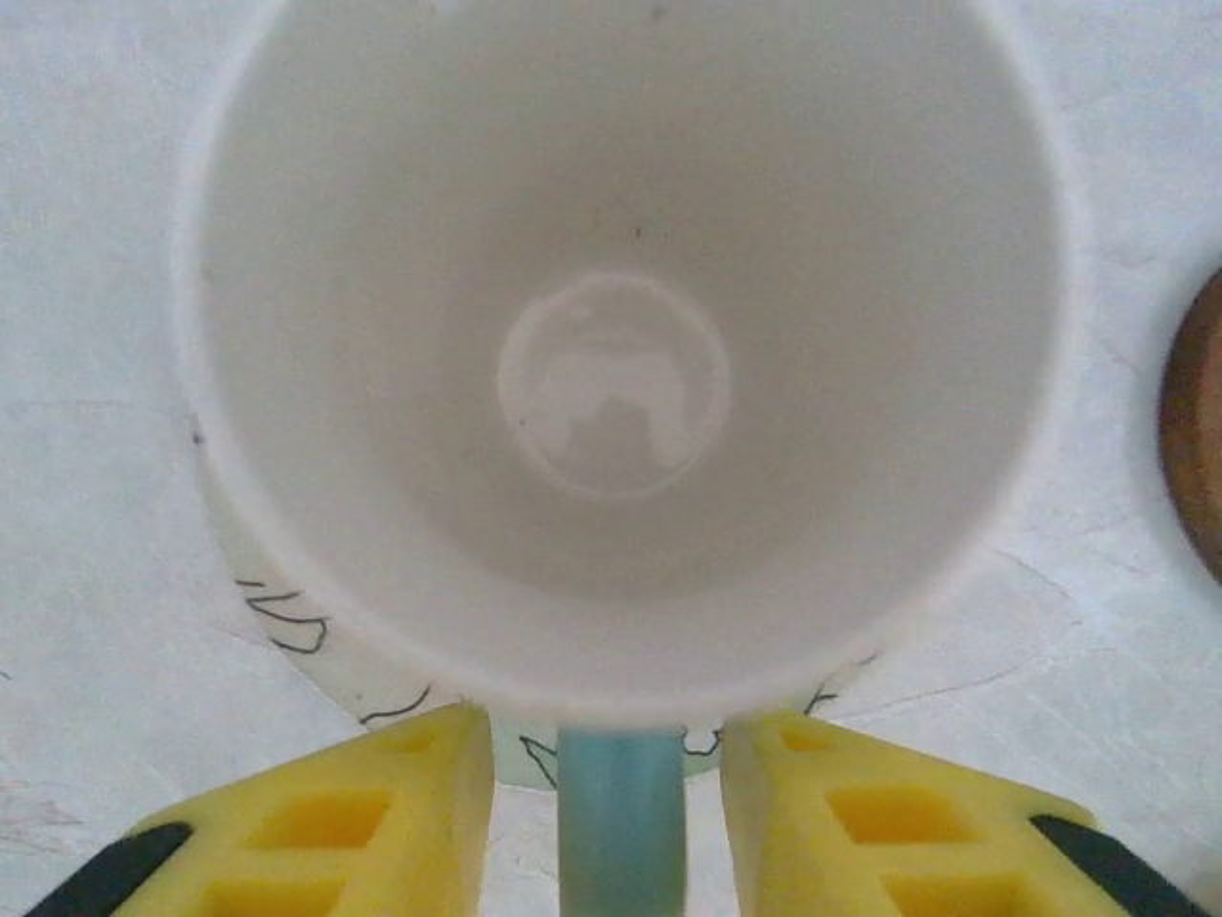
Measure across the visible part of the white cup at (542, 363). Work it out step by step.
Physical span ≈ 7.8 cm
Edge pixels: (184, 363), (1064, 363)
Span in the image = 1064 - 184 = 880 px
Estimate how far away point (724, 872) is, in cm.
16.7
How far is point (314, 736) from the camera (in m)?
0.170
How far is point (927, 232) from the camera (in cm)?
8.1
